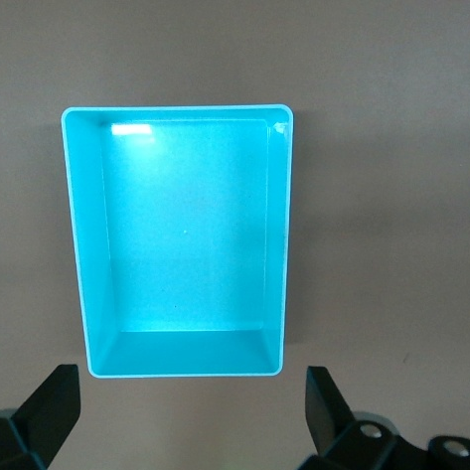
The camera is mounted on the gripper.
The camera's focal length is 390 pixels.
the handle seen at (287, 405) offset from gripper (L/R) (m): Can't see any handle.
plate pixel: No plate visible.
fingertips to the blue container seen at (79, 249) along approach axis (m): 0.280
